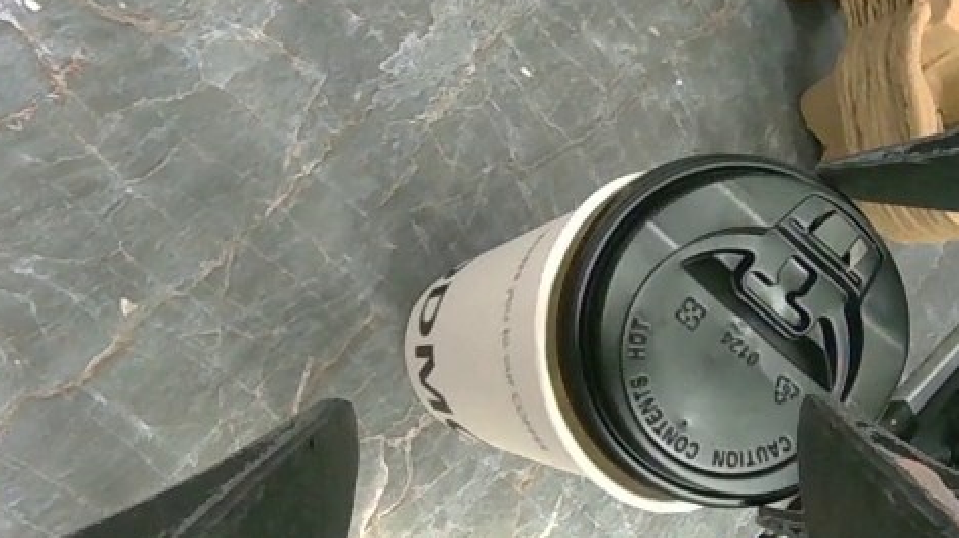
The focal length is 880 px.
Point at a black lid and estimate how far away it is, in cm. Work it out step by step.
Location: (733, 314)
Edge pixels: (599, 442), (855, 206)
Span in pixels = √((855 - 599)² + (442 - 206)²) = 348 px
Real span ≈ 8.6 cm
Distance from the camera = focal length · real span / span in pixels = 880 · 8.6 / 348 = 21.7 cm
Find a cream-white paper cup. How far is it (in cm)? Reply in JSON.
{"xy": [484, 316], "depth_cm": 23.4}
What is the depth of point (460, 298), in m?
0.258
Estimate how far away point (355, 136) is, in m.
0.300
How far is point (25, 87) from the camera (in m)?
0.245
